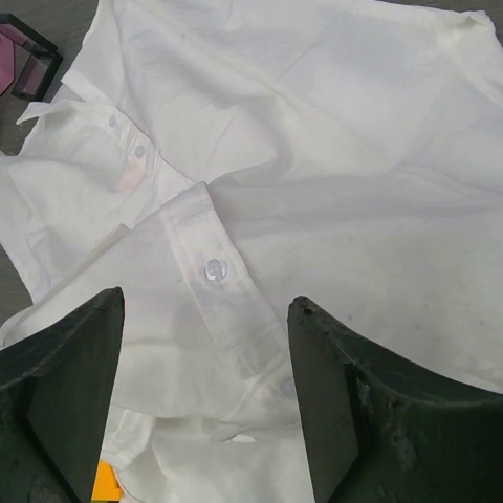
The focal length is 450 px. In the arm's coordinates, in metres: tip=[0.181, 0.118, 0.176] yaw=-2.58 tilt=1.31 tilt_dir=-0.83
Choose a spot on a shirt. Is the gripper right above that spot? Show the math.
Shirt: at (285, 149)
Where the gripper would land: (336, 354)
Offset right in the picture ~ -0.025 m
Offset up in the picture ~ 0.147 m
Picture right, in the arm's axes = (cos(yaw), sin(yaw)) = (cos(-2.58), sin(-2.58)) = (-0.846, -0.533)
Picture up, in the arm's axes = (-sin(yaw), cos(yaw)) = (0.533, -0.846)
Move = offset right * picture right + offset up * picture up = -0.025 * (-0.846, -0.533) + 0.147 * (0.533, -0.846) = (0.100, -0.111) m
Goal = tip + move = (0.181, 0.118) + (0.100, -0.111) = (0.281, 0.007) m
Distance to move = sqrt(0.100**2 + (-0.111)**2) = 0.149 m
Lined up (within 0.02 m)? 0.149 >= 0.02, so no
